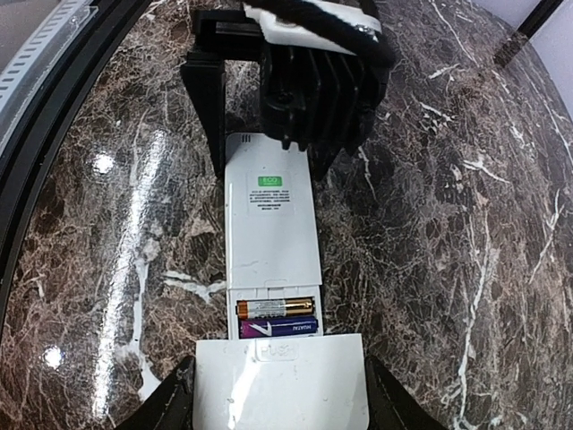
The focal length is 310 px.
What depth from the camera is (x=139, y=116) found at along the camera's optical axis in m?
0.209

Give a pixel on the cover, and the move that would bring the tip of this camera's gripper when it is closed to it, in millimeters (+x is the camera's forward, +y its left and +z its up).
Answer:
(279, 381), offset (-12, 0, 3)

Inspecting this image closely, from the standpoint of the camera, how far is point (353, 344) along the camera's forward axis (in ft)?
0.290

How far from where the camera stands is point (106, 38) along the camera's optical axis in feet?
0.768

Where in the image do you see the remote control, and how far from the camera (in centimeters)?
(273, 233), 17.8 centimeters

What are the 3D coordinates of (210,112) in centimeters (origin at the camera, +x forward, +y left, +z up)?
(15.6, 3.6, 5.5)

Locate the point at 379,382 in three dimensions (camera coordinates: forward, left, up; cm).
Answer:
(7.4, -2.8, -4.6)

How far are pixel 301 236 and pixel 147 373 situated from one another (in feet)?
0.405

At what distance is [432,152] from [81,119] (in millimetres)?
299

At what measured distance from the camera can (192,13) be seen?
0.862 feet

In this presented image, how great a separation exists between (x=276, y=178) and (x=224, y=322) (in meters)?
0.093

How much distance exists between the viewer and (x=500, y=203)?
24.7 centimetres

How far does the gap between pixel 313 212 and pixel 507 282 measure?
0.195m

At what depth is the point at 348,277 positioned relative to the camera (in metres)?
0.194

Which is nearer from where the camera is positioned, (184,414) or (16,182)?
(184,414)

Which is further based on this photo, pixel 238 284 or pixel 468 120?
pixel 468 120

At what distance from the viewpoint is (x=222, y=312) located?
0.567 feet

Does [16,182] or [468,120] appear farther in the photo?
[468,120]

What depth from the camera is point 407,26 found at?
32.7 centimetres
